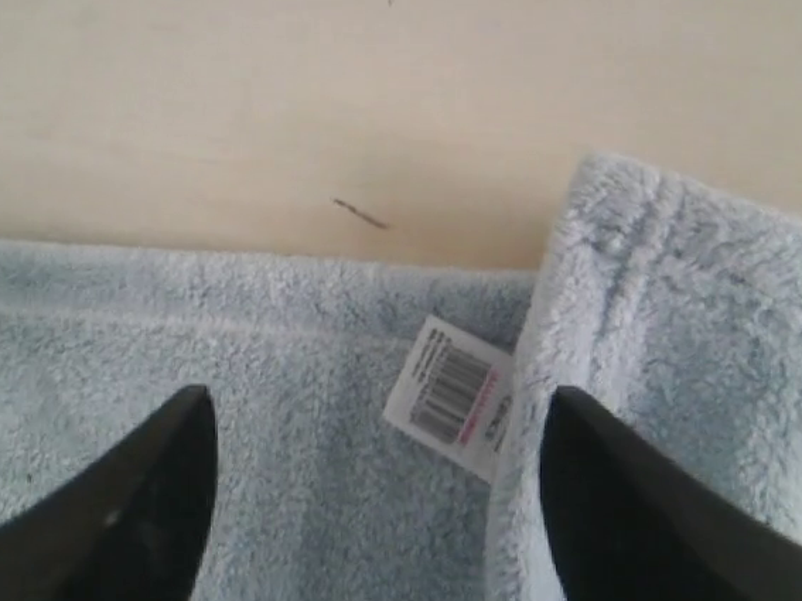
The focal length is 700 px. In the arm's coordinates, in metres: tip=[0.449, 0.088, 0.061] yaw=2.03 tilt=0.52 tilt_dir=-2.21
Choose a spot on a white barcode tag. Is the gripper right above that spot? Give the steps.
White barcode tag: pixel (449, 400)
Where the gripper would land: (439, 400)
Gap right in the image ≈ 0.002 m
Gap up in the image ≈ 0.000 m
Image right, in the arm's axes = (cos(yaw), sin(yaw)) = (cos(2.03), sin(2.03)) = (-0.443, 0.896)
Image up, in the arm's axes = (-sin(yaw), cos(yaw)) = (-0.896, -0.443)
Move = gap right * image right + gap up * image up = 0.002 * (-0.443, 0.896) + 0.000 * (-0.896, -0.443) = (-0.001, 0.002) m
Goal = tip + move = (0.449, 0.088) + (-0.001, 0.002) = (0.448, 0.090) m
Distance to move = sqrt((-0.001)^2 + 0.002^2) = 0.002 m
Lined up (within 0.02 m)? 0.002 < 0.02, so yes
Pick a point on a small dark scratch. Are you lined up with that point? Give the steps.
Small dark scratch: pixel (338, 202)
Where the gripper would land: (439, 400)
Gap right in the image ≈ -0.030 m
Gap up in the image ≈ 0.053 m
Image right, in the arm's axes = (cos(yaw), sin(yaw)) = (cos(2.03), sin(2.03)) = (-0.443, 0.896)
Image up, in the arm's axes = (-sin(yaw), cos(yaw)) = (-0.896, -0.443)
Move = gap right * image right + gap up * image up = -0.030 * (-0.443, 0.896) + 0.053 * (-0.896, -0.443) = (-0.034, -0.050) m
Goal = tip + move = (0.449, 0.088) + (-0.034, -0.050) = (0.415, 0.038) m
Distance to move = sqrt((-0.034)^2 + (-0.050)^2) = 0.060 m
Lined up (within 0.02 m)? 0.060 >= 0.02, so no
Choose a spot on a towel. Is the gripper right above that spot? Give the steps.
Towel: pixel (30, 372)
Where the gripper would land: (439, 400)
Gap right in the image ≈ -0.123 m
Gap up in the image ≈ 0.004 m
Image right, in the arm's axes = (cos(yaw), sin(yaw)) = (cos(2.03), sin(2.03)) = (-0.443, 0.896)
Image up, in the arm's axes = (-sin(yaw), cos(yaw)) = (-0.896, -0.443)
Move = gap right * image right + gap up * image up = -0.123 * (-0.443, 0.896) + 0.004 * (-0.896, -0.443) = (0.051, -0.112) m
Goal = tip + move = (0.449, 0.088) + (0.051, -0.112) = (0.500, -0.024) m
Distance to move = sqrt(0.051^2 + (-0.112)^2) = 0.123 m
Lined up (within 0.02 m)? 0.123 >= 0.02, so no
